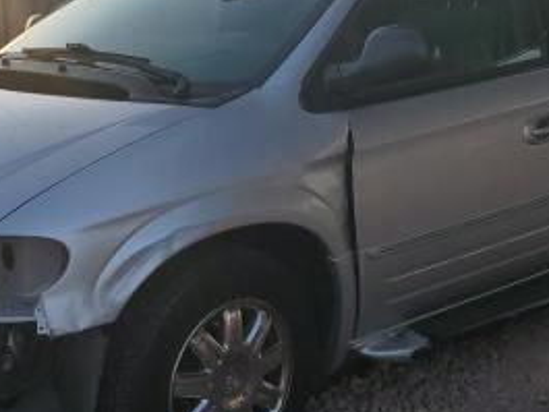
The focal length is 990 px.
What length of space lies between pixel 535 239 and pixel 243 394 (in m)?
1.49

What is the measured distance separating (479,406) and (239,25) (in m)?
1.66

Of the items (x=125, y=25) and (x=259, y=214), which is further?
(x=125, y=25)

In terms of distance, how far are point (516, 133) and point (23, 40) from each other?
2002 mm

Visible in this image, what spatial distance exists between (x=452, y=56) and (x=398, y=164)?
0.52 meters

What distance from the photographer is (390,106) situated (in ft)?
10.9

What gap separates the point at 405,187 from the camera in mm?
3377

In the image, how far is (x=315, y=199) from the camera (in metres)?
3.12

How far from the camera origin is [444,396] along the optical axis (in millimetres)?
3815

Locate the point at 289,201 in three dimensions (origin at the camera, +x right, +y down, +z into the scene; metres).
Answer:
(0.04, -0.01, 3.03)

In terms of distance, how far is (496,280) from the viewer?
3894 millimetres

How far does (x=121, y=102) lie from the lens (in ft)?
10.2

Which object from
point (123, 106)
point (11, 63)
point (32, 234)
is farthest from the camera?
point (11, 63)

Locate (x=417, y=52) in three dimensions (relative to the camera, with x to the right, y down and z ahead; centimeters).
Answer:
(46, -50, 322)

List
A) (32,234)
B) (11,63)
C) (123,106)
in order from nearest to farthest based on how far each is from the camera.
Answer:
(32,234)
(123,106)
(11,63)

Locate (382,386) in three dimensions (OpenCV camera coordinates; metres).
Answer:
(0.42, 0.70, 3.91)

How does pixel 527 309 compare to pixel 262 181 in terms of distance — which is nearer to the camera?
pixel 262 181

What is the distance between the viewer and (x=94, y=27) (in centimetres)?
385

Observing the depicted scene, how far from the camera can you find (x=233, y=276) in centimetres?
294

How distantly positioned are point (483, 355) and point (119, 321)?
1.95 metres

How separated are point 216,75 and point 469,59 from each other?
99 centimetres

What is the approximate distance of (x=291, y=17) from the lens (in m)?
3.37
